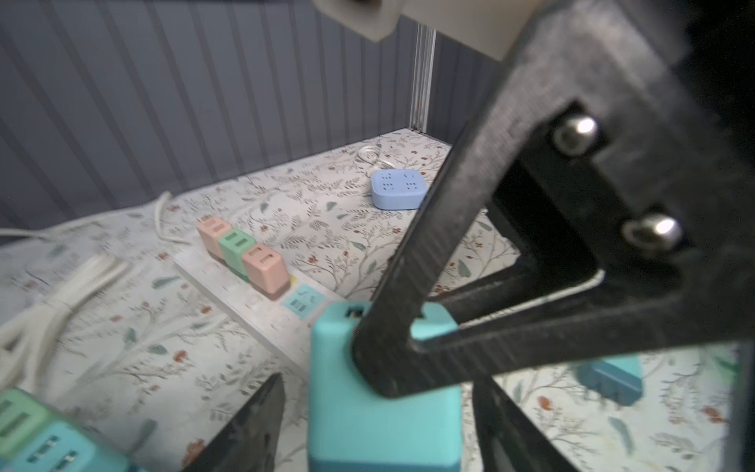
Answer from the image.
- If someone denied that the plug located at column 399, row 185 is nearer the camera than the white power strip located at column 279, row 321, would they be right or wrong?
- Right
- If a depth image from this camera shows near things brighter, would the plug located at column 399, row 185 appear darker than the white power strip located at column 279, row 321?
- Yes
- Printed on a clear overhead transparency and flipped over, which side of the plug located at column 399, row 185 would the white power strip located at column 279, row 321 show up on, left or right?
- Right
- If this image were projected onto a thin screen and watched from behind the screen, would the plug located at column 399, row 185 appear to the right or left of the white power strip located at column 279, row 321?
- Left
